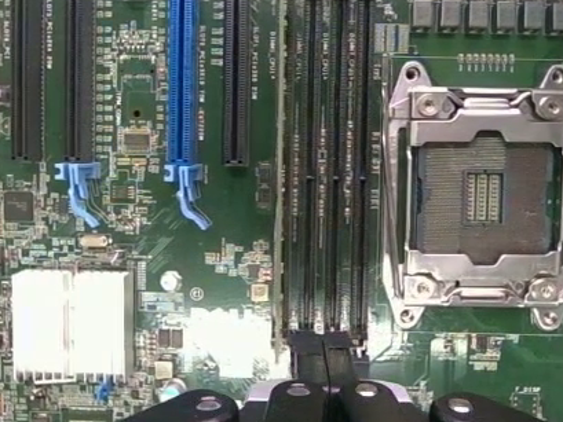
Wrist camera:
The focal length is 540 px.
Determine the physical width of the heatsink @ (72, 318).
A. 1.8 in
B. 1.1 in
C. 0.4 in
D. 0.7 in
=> A. 1.8 in
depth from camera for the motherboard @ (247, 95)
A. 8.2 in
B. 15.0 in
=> A. 8.2 in
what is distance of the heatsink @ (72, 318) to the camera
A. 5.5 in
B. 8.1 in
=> B. 8.1 in
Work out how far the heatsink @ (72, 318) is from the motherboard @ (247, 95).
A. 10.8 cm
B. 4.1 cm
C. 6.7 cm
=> A. 10.8 cm
